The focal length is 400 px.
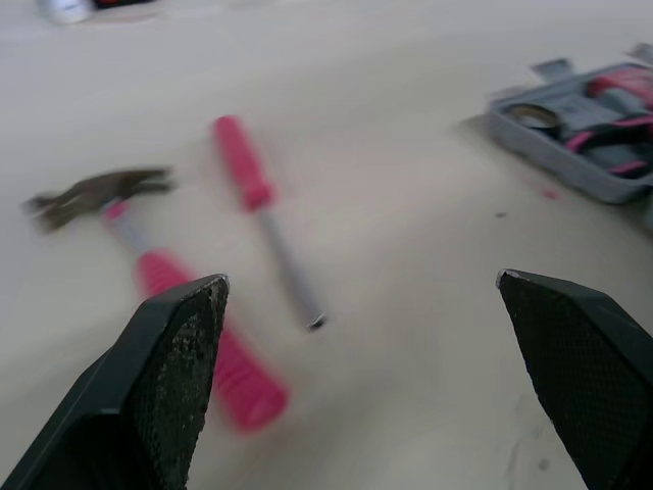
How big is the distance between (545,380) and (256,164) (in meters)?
0.198

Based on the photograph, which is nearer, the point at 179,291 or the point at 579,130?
the point at 179,291

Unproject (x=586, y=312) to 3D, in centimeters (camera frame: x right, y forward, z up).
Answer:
(4.6, 7.2, -1.2)

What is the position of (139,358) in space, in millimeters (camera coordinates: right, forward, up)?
(-29, 61, -17)

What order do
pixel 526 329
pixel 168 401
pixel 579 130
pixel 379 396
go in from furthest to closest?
pixel 579 130 > pixel 379 396 > pixel 526 329 > pixel 168 401

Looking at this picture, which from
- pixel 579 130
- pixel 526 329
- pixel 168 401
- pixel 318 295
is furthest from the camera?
pixel 579 130

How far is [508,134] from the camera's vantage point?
0.286 m

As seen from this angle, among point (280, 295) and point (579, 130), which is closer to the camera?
point (280, 295)

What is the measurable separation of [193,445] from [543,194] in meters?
0.244

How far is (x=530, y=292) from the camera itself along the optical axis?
9.1 centimetres

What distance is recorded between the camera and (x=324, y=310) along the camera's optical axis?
0.593 feet

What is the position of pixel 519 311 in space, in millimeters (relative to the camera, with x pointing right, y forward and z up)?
(46, 96, -15)

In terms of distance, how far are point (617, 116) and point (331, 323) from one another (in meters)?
0.296

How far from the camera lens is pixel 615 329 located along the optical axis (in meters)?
0.067

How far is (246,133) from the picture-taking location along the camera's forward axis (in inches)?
11.04

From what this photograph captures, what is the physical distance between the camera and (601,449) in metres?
0.067

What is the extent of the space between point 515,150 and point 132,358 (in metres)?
0.288

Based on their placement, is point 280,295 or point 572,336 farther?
point 280,295

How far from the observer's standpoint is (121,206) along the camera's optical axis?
0.700ft

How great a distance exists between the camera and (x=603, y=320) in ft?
0.228

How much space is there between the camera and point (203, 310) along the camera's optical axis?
8.6 cm

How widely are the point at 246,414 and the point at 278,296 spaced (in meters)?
0.060

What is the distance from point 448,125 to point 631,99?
0.516ft
